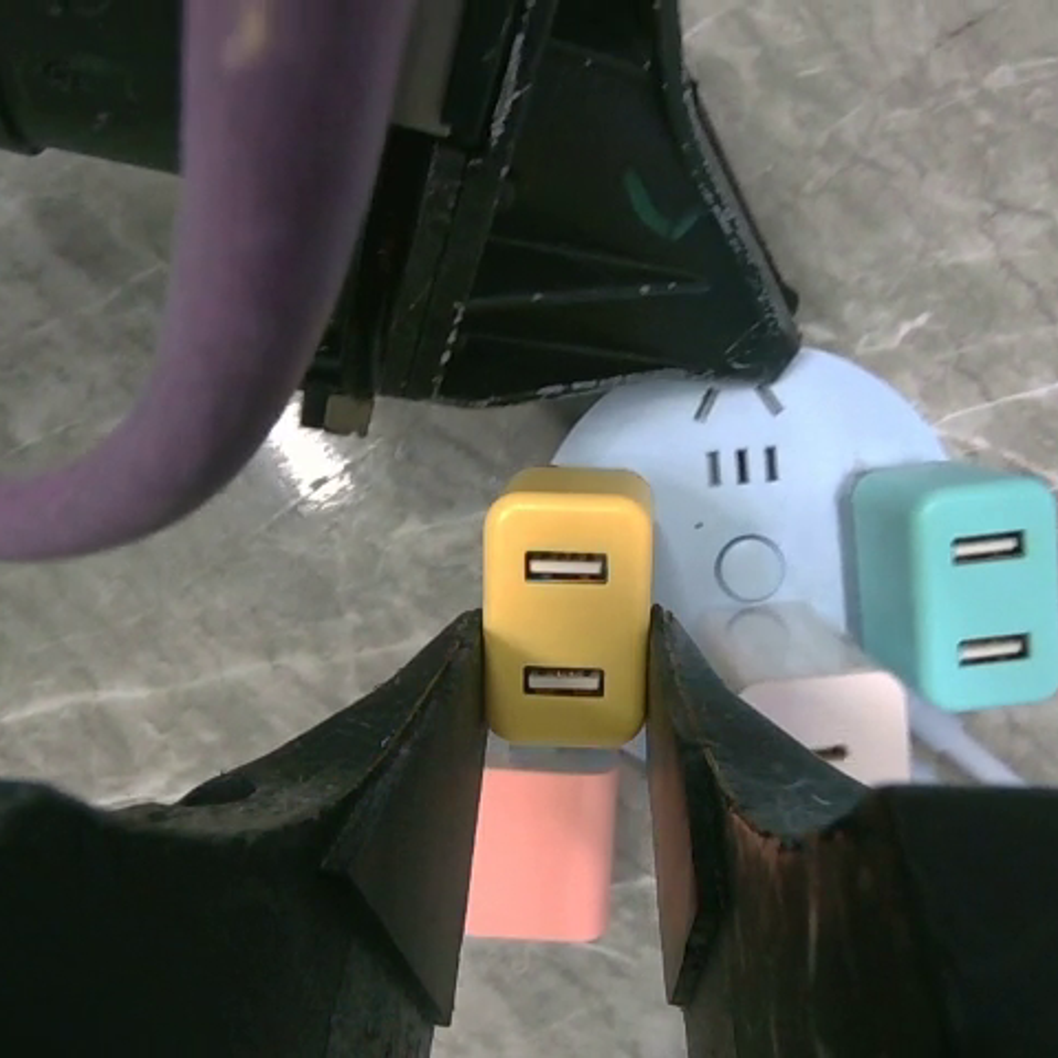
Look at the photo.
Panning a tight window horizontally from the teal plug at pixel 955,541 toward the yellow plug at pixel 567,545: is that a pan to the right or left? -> left
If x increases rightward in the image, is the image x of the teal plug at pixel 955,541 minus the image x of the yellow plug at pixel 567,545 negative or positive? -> positive
